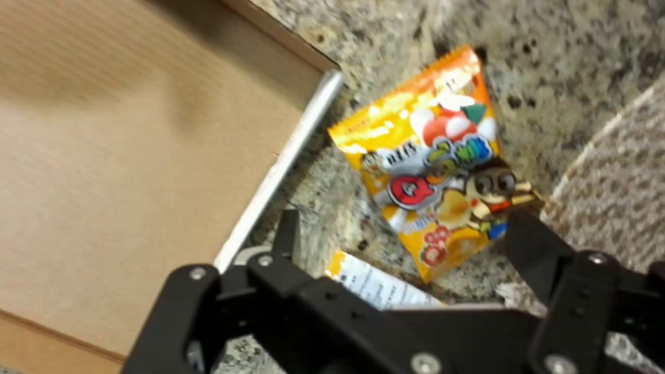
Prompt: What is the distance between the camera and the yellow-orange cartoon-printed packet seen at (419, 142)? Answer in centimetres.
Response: approx. 20.8cm

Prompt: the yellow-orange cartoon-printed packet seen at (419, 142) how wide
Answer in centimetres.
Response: approx. 7.5cm

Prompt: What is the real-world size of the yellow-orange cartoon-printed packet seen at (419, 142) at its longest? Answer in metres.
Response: approx. 0.109m

